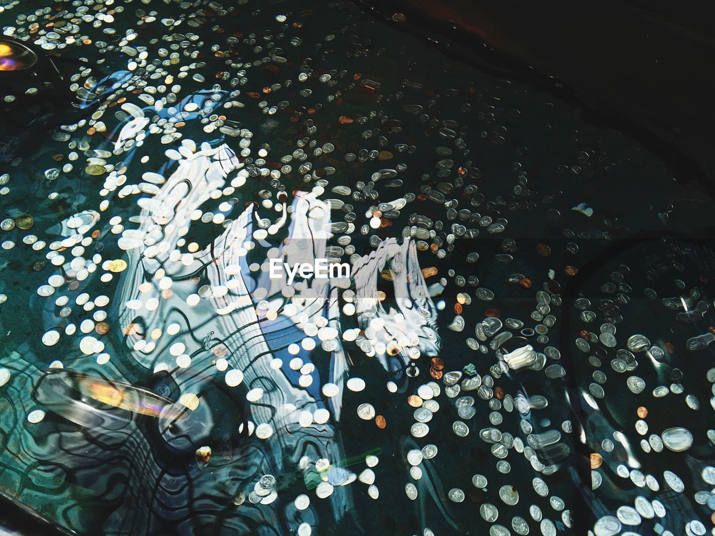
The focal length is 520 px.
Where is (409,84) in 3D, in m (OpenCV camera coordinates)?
(0.08, -0.29, 0.83)

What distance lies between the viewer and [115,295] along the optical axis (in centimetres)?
68

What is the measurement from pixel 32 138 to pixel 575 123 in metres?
0.84

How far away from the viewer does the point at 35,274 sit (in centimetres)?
71

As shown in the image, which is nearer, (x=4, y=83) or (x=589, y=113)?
(x=589, y=113)

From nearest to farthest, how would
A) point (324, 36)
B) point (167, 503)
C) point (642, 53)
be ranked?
point (167, 503)
point (642, 53)
point (324, 36)

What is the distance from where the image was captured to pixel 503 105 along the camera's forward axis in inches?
31.2

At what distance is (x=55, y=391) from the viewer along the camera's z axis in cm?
62

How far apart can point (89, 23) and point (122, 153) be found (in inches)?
14.3

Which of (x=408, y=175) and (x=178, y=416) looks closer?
(x=178, y=416)

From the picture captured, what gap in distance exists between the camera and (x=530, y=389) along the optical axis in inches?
23.5

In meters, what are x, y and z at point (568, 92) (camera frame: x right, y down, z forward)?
(0.31, -0.26, 0.77)

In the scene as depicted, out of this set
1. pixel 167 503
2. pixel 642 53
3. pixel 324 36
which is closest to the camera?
pixel 167 503

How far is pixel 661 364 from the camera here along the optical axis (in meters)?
0.60

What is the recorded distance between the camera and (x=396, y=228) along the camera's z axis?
0.71 m

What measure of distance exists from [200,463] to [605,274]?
21.0 inches

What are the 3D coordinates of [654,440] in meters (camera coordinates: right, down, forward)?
(0.32, 0.19, 0.56)

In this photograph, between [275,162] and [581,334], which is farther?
[275,162]

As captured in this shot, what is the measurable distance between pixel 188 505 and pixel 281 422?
0.41 ft

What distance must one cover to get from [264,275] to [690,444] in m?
0.52

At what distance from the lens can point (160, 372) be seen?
624 mm

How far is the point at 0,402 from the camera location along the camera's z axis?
0.62 metres

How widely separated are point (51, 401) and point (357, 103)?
0.59 m
